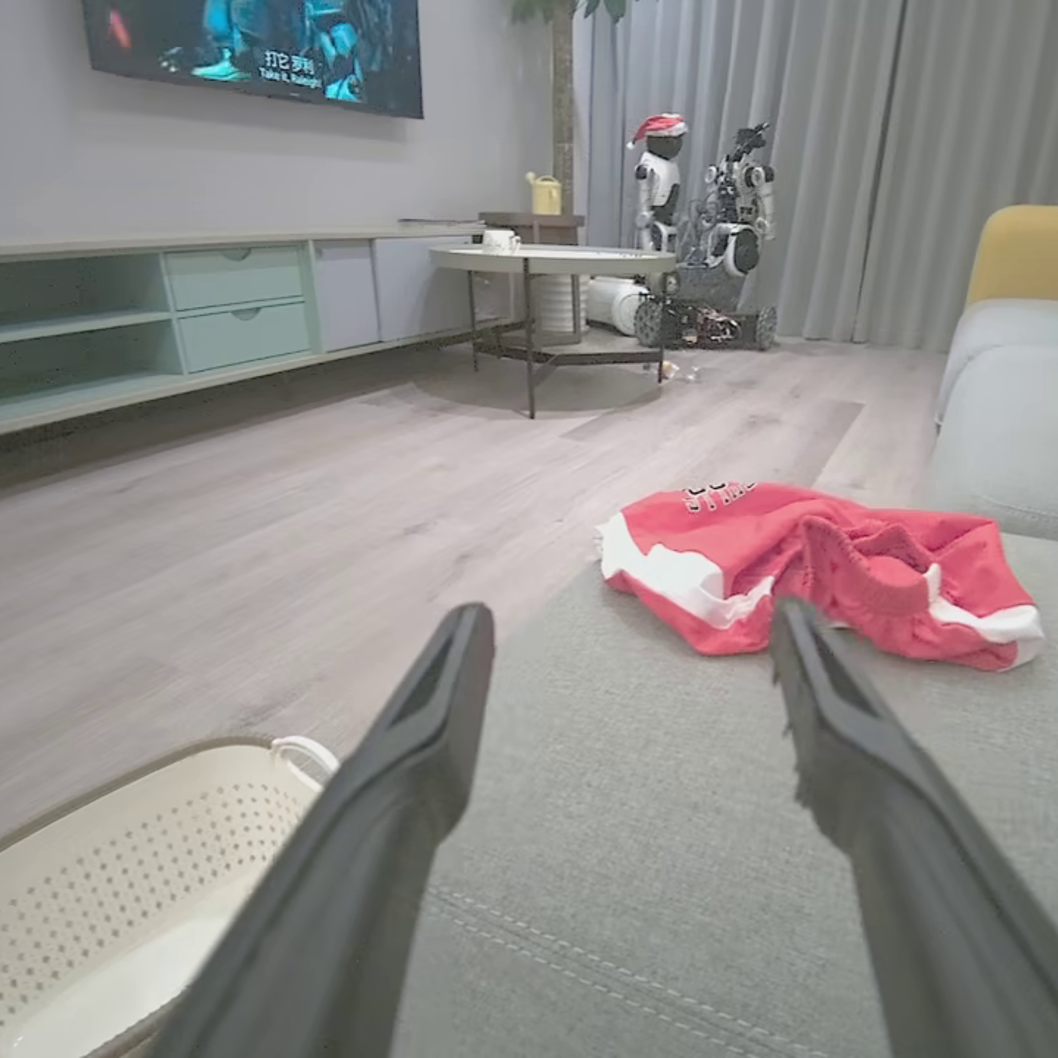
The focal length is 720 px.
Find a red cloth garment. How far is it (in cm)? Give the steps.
Location: (716, 548)
Edge pixels: (601, 561), (1019, 584)
Size in the image = √((1019 − 601)² + (584 − 561)²) = 419 px
Physical size ≈ 25.5 cm
Distance from the camera = focal length × physical size ÷ size in the image = 720 × 25.5 ÷ 419 = 43.8 cm
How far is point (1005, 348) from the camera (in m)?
1.57
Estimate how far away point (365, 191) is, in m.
2.53
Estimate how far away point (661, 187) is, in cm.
350.9
